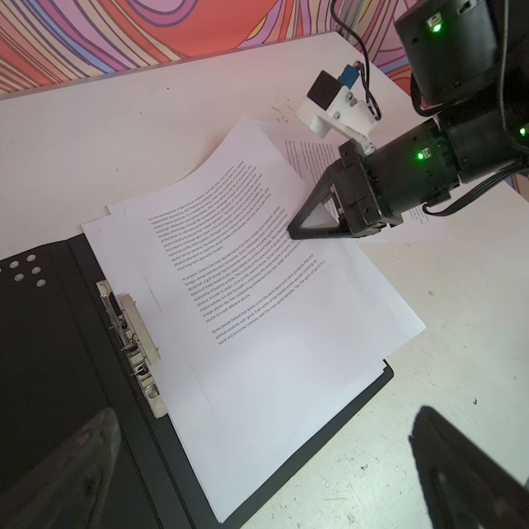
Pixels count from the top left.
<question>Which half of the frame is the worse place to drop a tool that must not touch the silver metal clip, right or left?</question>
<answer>Left.</answer>
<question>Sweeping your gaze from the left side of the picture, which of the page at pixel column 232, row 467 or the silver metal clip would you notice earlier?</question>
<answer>The silver metal clip.</answer>
